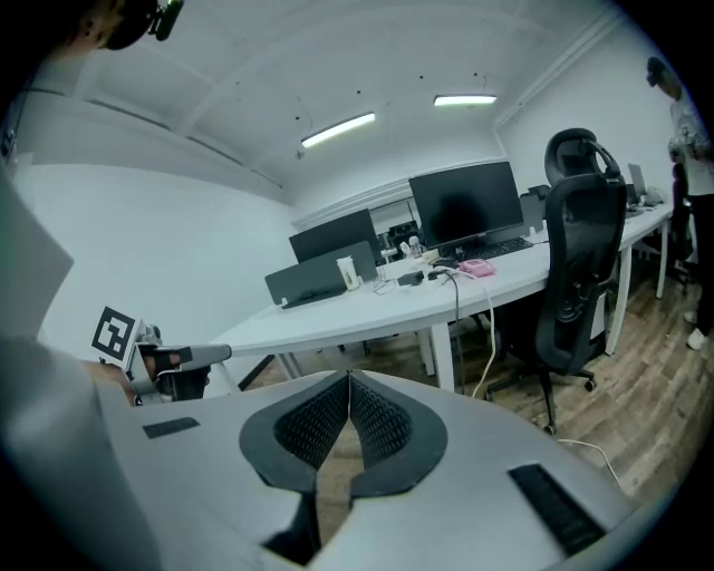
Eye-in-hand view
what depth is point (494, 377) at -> 0.81 meters.
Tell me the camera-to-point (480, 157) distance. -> 2.69 meters.
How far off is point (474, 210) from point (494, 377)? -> 1.01 meters.
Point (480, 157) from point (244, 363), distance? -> 5.63 meters.
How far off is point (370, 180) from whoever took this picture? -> 3.28 meters.
